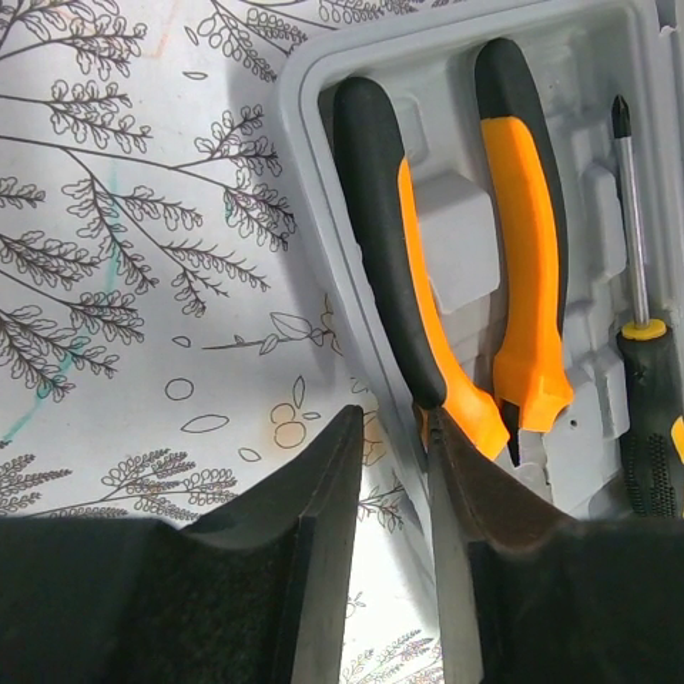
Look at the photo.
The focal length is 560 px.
Question: in the photo, which way should the gripper shift sideways to get in line with the black-and-yellow screwdriver @ column 656, row 448?
[A] right
[B] left
Answer: A

Question: Hey, how would you shift the pliers @ column 533, row 391 so it ends up where the black-and-yellow screwdriver @ column 656, row 448 is? Use the camera's left/right, up/down and forward/back.
[A] 5.1 centimeters to the right, 2.3 centimeters down and 3.5 centimeters forward
[B] 5.1 centimeters to the left, 2.3 centimeters up and 3.5 centimeters forward
[C] 5.1 centimeters to the left, 2.3 centimeters down and 3.5 centimeters forward
[D] 5.1 centimeters to the right, 2.3 centimeters up and 3.5 centimeters forward
Answer: A

